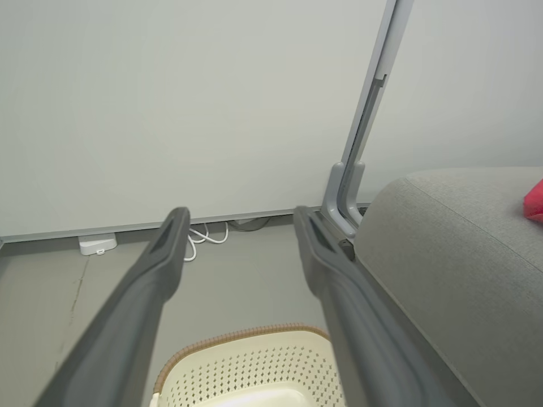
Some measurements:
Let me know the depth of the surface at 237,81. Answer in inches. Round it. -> Roughly 24 inches.
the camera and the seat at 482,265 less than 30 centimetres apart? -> No.
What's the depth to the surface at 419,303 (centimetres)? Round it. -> Around 52 centimetres.
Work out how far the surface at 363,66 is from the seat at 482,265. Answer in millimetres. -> My estimate is 540 millimetres.
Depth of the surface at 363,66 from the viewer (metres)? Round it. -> About 0.72 metres.
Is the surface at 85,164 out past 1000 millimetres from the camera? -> No.
